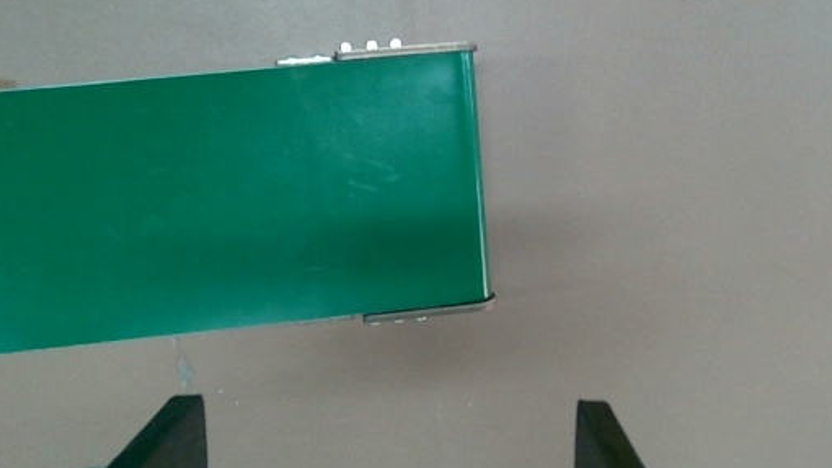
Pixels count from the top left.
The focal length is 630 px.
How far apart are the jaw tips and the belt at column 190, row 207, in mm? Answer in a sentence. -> The gap from the gripper tips to the belt at column 190, row 207 is around 239 millimetres.
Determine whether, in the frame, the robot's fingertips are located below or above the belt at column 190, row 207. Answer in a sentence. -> The robot's fingertips appear below the belt at column 190, row 207 in the frame.
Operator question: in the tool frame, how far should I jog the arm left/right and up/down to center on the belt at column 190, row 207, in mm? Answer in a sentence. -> The alignment correction needed for the belt at column 190, row 207 in gripper coordinates is 128 millimetres to the left and 25 millimetres up.
